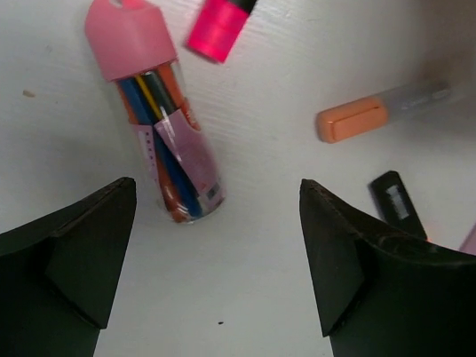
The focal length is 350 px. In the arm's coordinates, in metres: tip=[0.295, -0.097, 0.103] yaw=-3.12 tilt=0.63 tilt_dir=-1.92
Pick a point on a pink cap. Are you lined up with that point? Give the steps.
Pink cap: at (127, 35)
Going straight down, the gripper lands at: (196, 150)
Error right in the image: about -0.034 m
Error up in the image: about 0.063 m
Image right, in the arm's axes = (cos(yaw), sin(yaw)) = (cos(-3.12), sin(-3.12)) = (-1.000, -0.022)
Image up, in the arm's axes = (-sin(yaw), cos(yaw)) = (0.022, -1.000)
Move = error right * image right + error up * image up = -0.034 * (-1.000, -0.022) + 0.063 * (0.022, -1.000) = (0.035, -0.062) m
Target = tip + move = (0.295, -0.097) + (0.035, -0.062) = (0.330, -0.159) m
Distance to move = sqrt(0.035^2 + (-0.062)^2) = 0.071 m
Lined up (within 0.02 m)? 0.071 >= 0.02, so no
